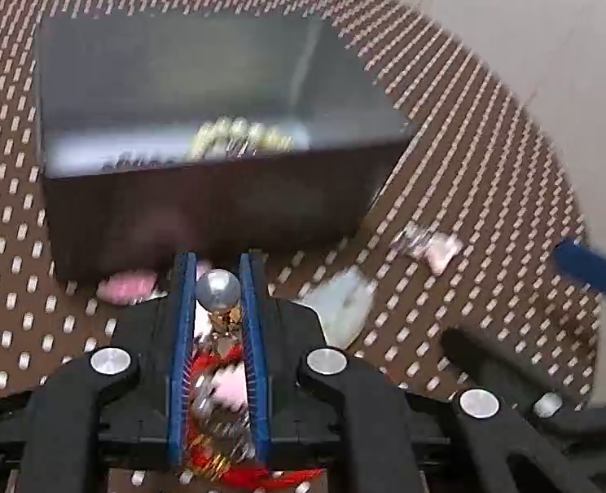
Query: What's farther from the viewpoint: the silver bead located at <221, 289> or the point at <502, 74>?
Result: the point at <502, 74>
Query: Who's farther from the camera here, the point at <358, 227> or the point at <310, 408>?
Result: the point at <358, 227>
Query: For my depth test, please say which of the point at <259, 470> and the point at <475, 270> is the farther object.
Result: the point at <475, 270>
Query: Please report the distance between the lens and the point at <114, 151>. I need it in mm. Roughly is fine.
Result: 230 mm
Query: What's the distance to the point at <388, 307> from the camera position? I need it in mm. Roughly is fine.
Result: 228 mm
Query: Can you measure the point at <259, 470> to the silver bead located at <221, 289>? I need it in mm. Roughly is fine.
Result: 80 mm
